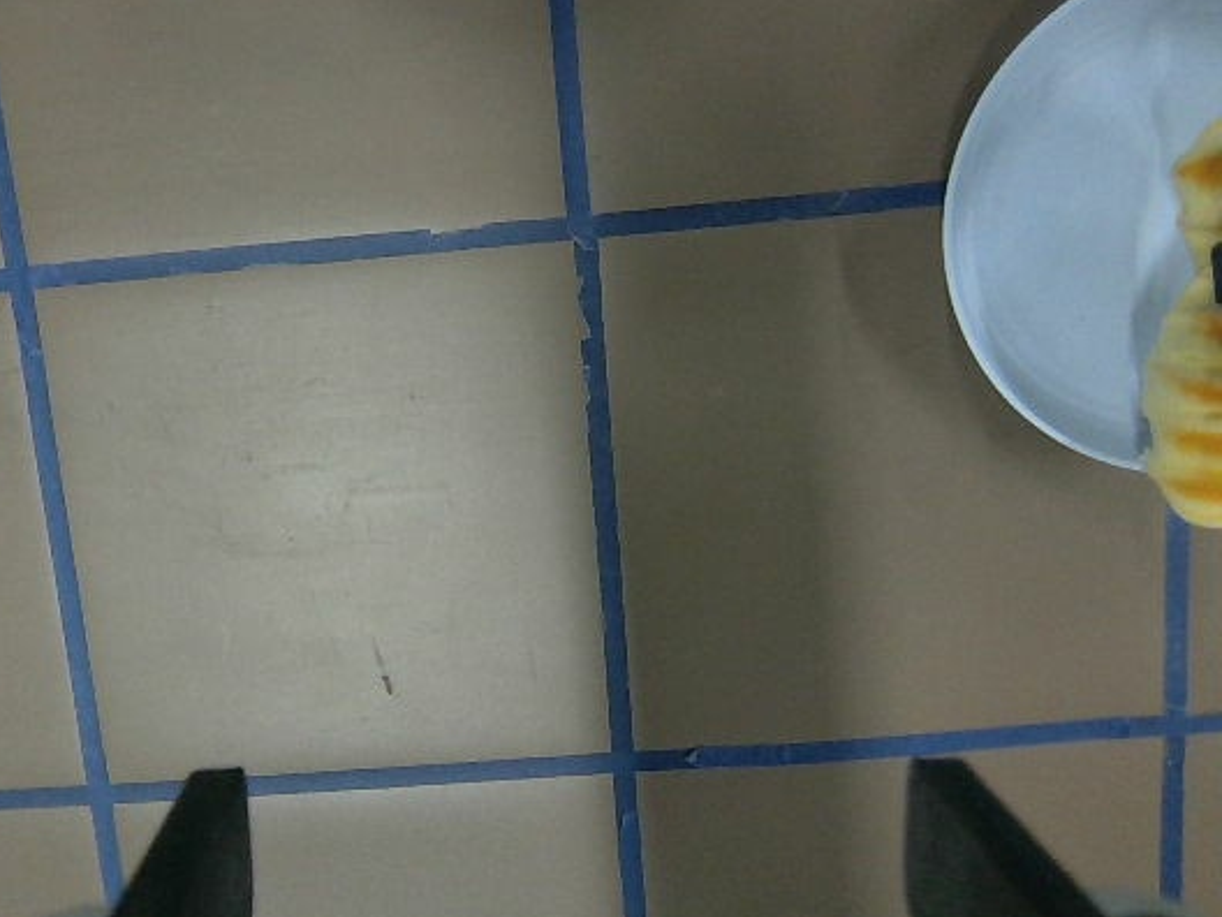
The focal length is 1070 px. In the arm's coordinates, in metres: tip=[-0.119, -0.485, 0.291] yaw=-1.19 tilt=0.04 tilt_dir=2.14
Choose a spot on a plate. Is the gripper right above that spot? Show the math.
Plate: at (1065, 251)
Spot straight below the gripper: (548, 450)
Gap right in the picture ≈ 0.209 m
Gap up in the picture ≈ 0.080 m
Picture right, in the arm's axes = (cos(yaw), sin(yaw)) = (cos(-1.19), sin(-1.19)) = (0.372, -0.928)
Picture up, in the arm's axes = (-sin(yaw), cos(yaw)) = (0.928, 0.372)
Move = gap right × picture right + gap up × picture up = 0.209 × (0.372, -0.928) + 0.080 × (0.928, 0.372) = (0.152, -0.164) m
New position = tip + move = (-0.119, -0.485) + (0.152, -0.164) = (0.033, -0.649) m
Distance to move = √(0.152² + (-0.164)²) = 0.224 m
Lined up (within 0.02 m)? 0.224 ≥ 0.02, so no
